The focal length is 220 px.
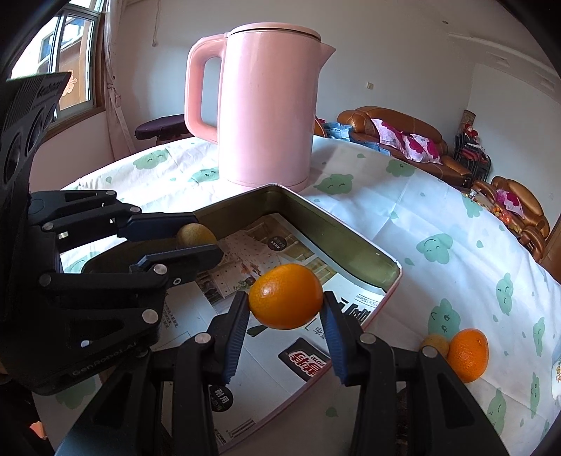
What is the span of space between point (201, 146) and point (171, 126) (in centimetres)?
149.6

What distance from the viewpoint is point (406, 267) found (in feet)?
0.68

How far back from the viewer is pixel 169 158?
1.051 ft

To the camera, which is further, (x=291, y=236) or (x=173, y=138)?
(x=173, y=138)

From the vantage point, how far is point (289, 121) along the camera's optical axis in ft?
0.74

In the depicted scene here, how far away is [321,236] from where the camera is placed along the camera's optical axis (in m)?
0.20

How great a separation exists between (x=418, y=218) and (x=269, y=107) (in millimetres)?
242

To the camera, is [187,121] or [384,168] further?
[384,168]

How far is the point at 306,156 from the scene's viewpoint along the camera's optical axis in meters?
0.28

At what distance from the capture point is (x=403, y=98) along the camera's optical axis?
2186 millimetres

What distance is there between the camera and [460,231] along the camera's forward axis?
231mm

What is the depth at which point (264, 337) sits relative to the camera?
0.459 feet

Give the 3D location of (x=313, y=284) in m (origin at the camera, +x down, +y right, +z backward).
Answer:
(0.021, 0.015, -0.105)

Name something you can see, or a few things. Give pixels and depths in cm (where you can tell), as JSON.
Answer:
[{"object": "orange", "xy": [286, 295], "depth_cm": 10.0}, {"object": "small yellowish fruit", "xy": [435, 344]}, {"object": "kiwi", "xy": [195, 234], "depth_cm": 12.9}]

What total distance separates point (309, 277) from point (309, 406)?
86mm

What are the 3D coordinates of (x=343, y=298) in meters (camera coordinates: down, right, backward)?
(0.047, 0.049, -0.168)

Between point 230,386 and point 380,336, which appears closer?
point 230,386
